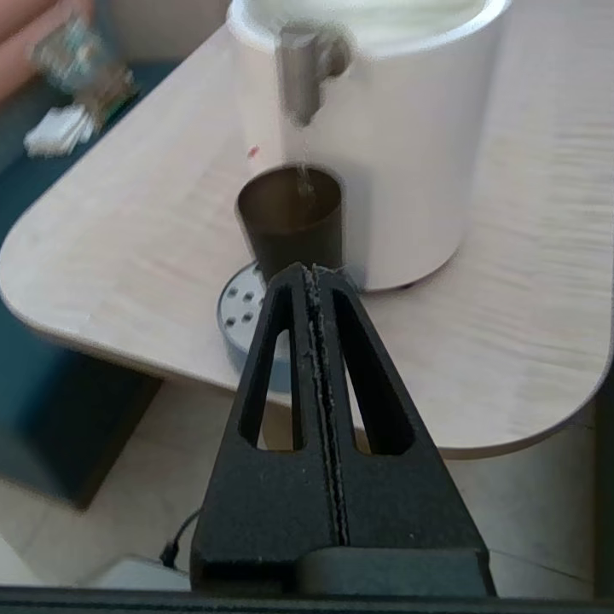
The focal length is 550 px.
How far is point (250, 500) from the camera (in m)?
0.067
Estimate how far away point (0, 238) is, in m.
1.150
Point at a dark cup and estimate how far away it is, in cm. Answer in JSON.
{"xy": [286, 205], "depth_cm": 42.2}
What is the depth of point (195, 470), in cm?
120.7
